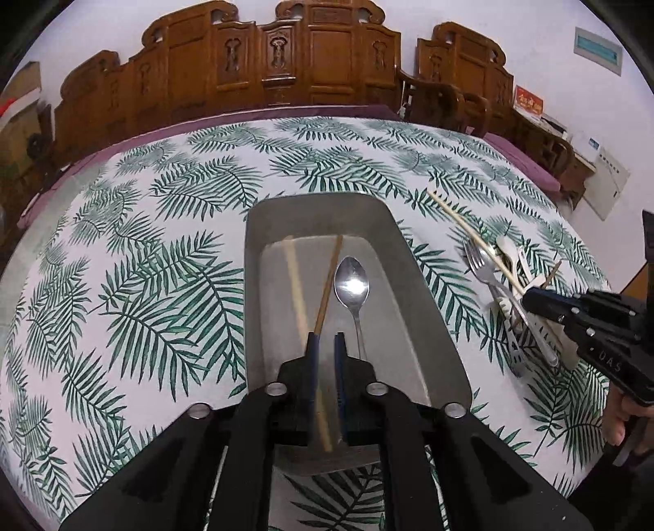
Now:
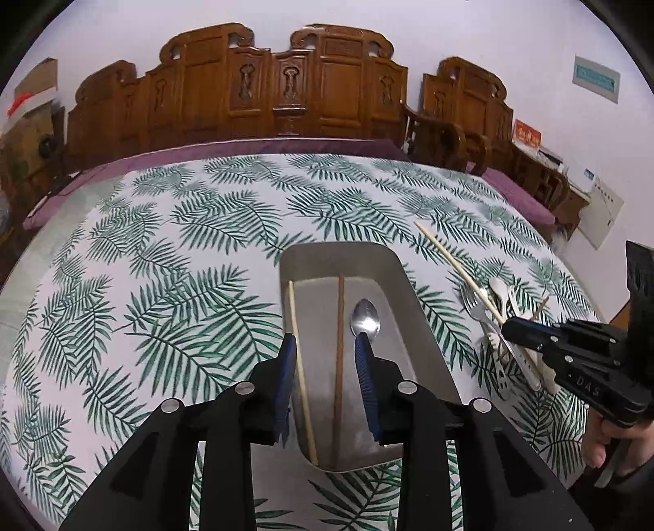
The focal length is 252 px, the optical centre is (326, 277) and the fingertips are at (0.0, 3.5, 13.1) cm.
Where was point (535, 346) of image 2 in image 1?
[556, 317]
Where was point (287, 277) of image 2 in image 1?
[262, 235]
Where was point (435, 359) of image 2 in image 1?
[436, 330]
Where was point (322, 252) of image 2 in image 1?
[300, 206]
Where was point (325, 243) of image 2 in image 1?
[304, 195]
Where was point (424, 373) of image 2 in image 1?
[422, 347]
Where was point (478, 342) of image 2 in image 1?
[487, 308]
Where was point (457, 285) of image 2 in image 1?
[460, 243]
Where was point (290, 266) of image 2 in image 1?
[263, 222]
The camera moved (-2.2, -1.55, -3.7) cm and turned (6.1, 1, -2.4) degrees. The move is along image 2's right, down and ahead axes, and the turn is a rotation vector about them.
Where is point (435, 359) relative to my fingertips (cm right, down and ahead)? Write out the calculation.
Match in image 1: (436, 330)
Lens distortion: too large to triangulate
Depth ≈ 19.2 cm
Right of the camera ≈ 9.2 cm
Down from the camera ≈ 6.9 cm
From the fingertips = (right, down, depth) - fingertips = (9.2, 6.9, 19.2) - (0.0, 3.5, 13.1) = (9.2, 3.4, 6.1) cm
If I closed now, would that point be between the fingertips? no
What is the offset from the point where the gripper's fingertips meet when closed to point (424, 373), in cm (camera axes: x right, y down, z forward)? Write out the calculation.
Match in image 1: (422, 347)
Lens distortion: too large to triangulate
Depth ≈ 20.9 cm
Right of the camera ≈ 9.0 cm
Down from the camera ≈ 8.9 cm
From the fingertips = (right, down, depth) - fingertips = (9.0, 8.9, 20.9) - (0.0, 3.5, 13.1) = (9.0, 5.4, 7.8) cm
If I closed now, would that point be between the fingertips? no
